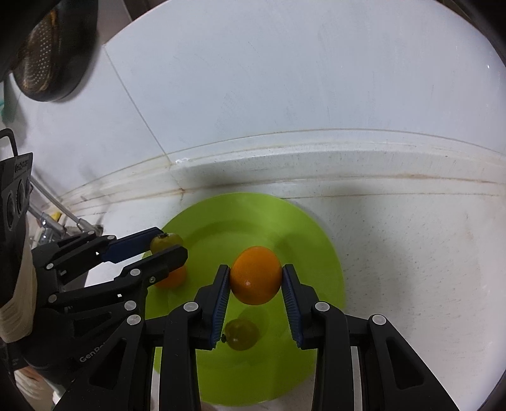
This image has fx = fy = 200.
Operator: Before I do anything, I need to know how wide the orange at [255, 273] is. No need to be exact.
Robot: 0.03m
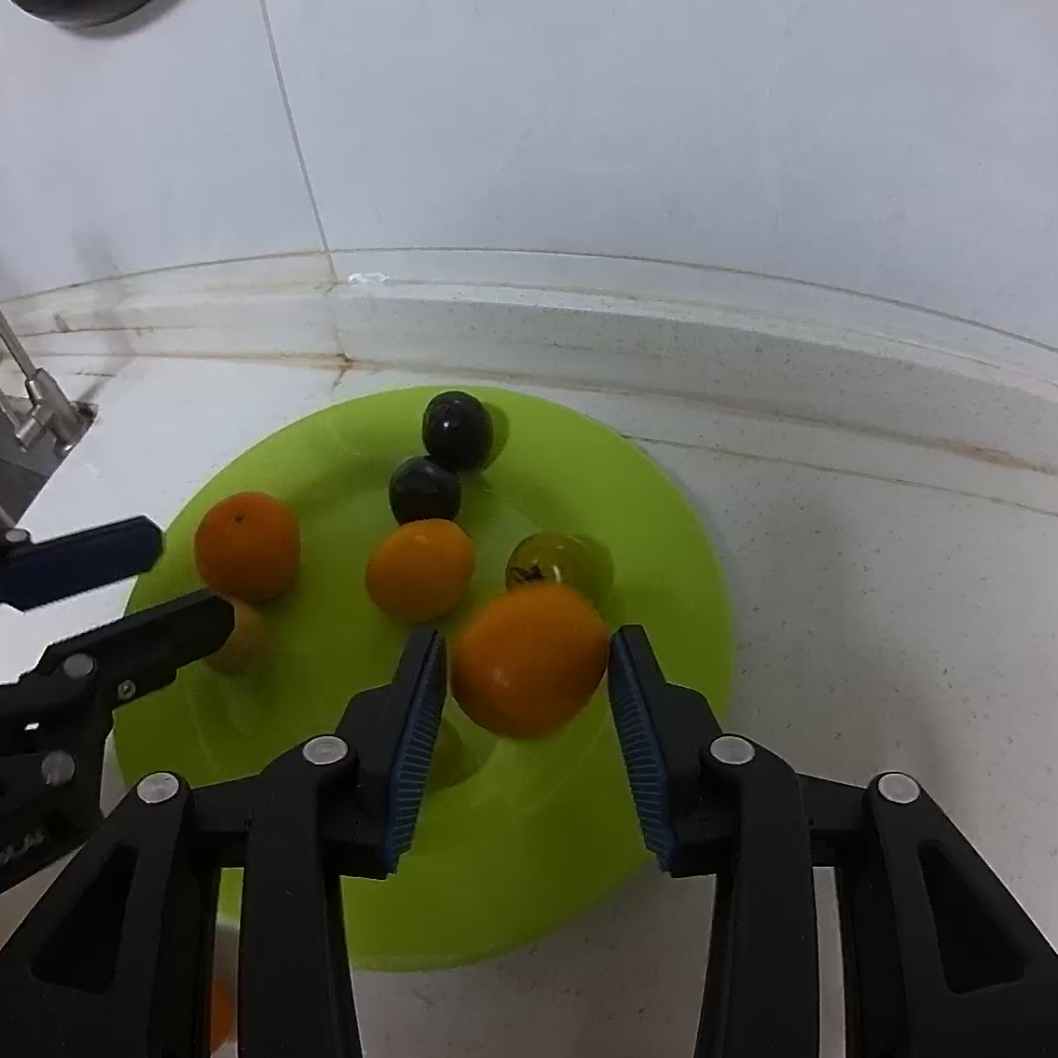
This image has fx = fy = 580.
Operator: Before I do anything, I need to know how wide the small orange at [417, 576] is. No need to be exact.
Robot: 0.04m
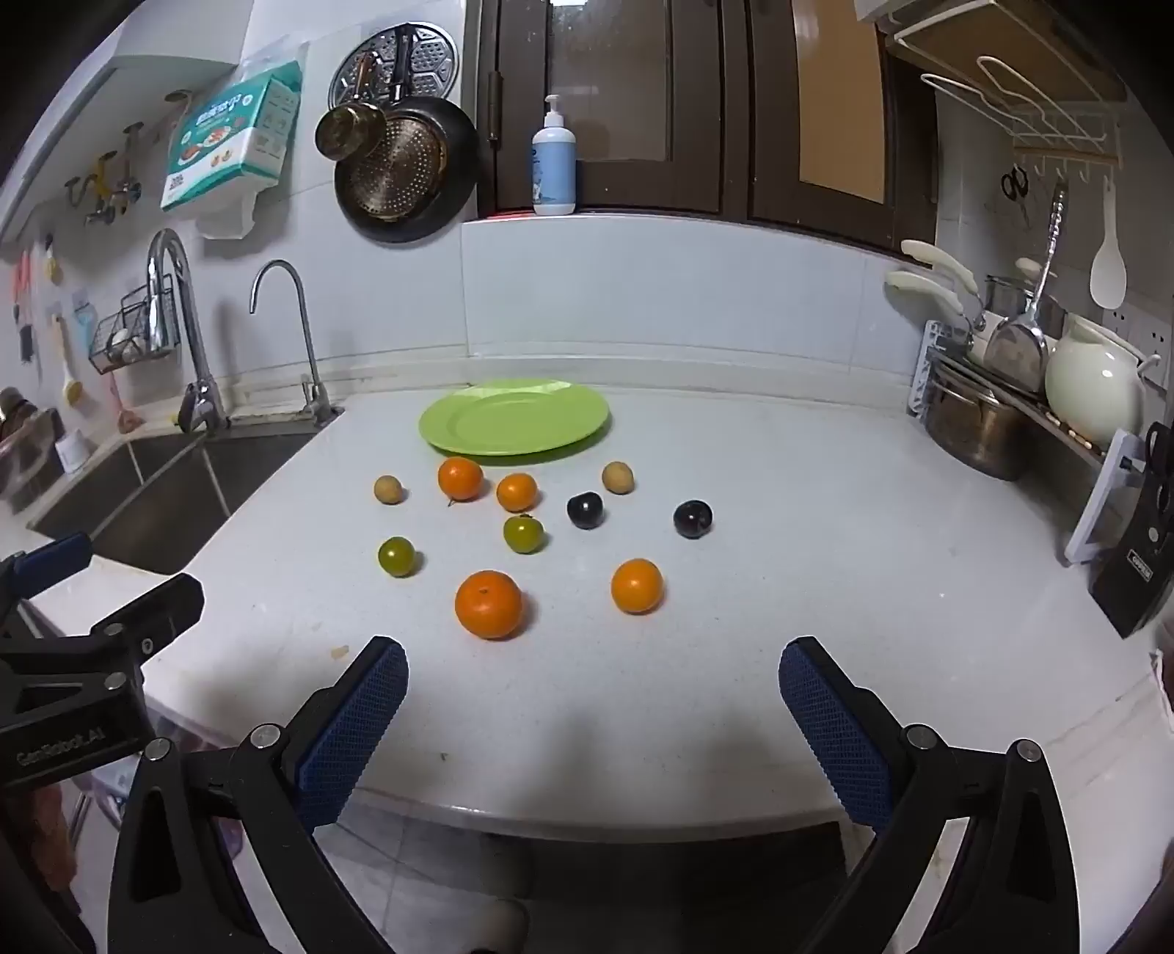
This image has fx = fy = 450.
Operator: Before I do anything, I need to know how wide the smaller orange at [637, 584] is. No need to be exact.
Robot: 0.03m
